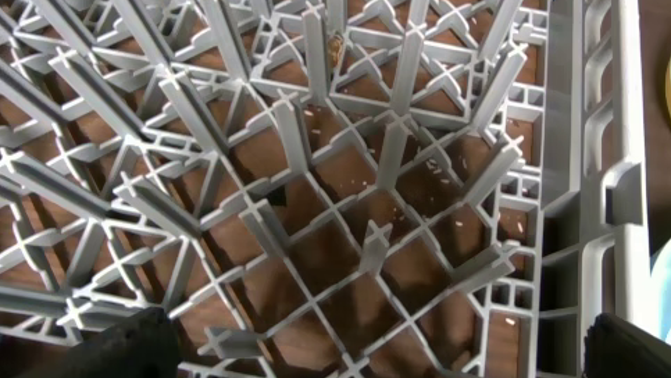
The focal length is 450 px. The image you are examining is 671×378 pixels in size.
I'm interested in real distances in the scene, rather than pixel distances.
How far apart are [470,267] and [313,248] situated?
94 mm

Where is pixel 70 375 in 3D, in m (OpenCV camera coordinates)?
(-0.039, 0.028, 0.072)

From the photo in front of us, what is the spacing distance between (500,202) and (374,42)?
5.51 inches

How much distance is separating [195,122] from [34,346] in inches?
5.83

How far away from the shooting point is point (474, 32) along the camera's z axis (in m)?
0.319

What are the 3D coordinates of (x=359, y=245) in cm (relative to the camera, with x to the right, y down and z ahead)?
(1.4, 3.3, 26.5)

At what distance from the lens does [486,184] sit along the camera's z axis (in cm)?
23.5

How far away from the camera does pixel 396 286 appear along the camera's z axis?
26.7cm

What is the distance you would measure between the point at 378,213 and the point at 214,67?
150mm

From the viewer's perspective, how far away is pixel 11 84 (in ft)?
0.845

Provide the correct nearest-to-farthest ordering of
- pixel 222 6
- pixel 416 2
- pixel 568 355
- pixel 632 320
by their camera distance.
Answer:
pixel 632 320, pixel 568 355, pixel 222 6, pixel 416 2

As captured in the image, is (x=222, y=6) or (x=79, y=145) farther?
(x=79, y=145)

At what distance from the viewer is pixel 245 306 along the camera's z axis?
0.266 meters

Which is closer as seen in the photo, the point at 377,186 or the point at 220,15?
the point at 220,15

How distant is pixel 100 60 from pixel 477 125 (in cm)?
25.3

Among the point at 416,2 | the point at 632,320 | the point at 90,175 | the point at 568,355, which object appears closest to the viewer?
the point at 632,320

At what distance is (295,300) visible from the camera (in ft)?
0.870

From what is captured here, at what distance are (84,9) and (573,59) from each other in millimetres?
329

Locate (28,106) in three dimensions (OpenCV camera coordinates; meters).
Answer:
(-0.176, -0.048, 0.275)

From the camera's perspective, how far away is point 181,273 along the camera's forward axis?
0.860ft

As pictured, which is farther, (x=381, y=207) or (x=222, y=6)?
(x=381, y=207)

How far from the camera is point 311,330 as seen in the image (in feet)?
0.856

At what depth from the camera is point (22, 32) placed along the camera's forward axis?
317 mm
